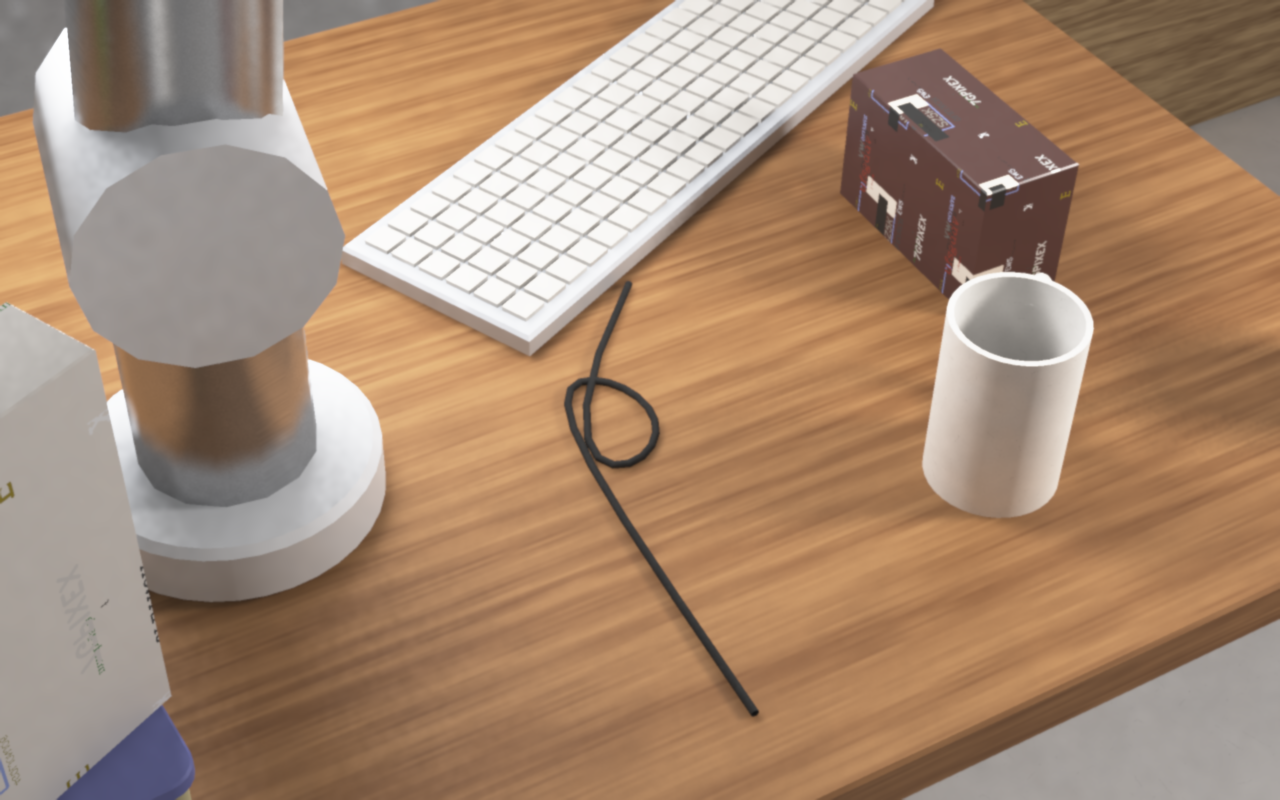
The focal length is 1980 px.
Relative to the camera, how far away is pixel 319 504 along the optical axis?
903mm

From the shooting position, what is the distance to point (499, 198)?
1.112m

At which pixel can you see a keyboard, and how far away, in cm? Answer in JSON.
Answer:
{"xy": [618, 159], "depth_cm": 113.8}

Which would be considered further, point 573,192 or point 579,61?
point 579,61

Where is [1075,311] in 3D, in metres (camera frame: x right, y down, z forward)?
(0.204, -0.041, 0.925)

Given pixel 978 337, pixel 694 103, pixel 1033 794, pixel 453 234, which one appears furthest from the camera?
pixel 1033 794

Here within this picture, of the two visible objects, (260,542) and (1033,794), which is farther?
(1033,794)

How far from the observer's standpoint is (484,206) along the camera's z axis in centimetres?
110.2

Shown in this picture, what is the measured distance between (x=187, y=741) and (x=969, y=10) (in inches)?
28.80

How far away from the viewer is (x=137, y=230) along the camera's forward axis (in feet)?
2.512

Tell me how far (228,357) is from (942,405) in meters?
0.335

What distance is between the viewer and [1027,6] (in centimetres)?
130.4

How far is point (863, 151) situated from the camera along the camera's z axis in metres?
1.107

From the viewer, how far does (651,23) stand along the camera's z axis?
1253 mm

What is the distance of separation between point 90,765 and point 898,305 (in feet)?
1.731

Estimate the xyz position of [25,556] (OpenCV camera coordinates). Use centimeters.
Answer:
(-19.7, 5.0, 63.3)

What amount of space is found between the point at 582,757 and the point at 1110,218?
48.7 cm

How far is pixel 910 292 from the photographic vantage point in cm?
108.1
